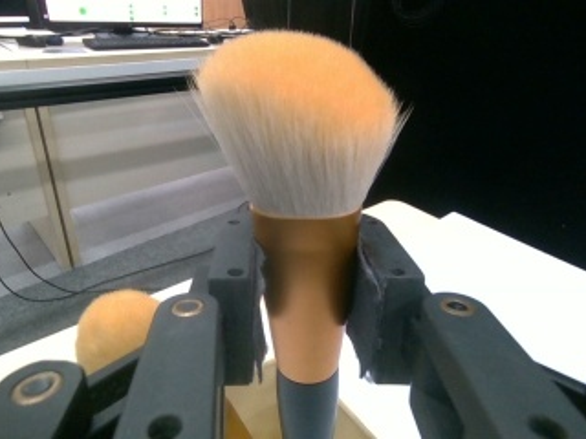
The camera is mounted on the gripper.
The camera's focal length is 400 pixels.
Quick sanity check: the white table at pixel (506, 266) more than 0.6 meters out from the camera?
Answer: nope
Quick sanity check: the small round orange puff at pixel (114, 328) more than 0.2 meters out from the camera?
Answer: nope
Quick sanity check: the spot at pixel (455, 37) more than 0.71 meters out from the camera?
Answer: yep
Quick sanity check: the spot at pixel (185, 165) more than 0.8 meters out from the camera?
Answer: yep
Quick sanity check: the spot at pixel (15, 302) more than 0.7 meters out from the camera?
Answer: yep
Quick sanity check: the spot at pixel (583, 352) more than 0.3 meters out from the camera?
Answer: yep
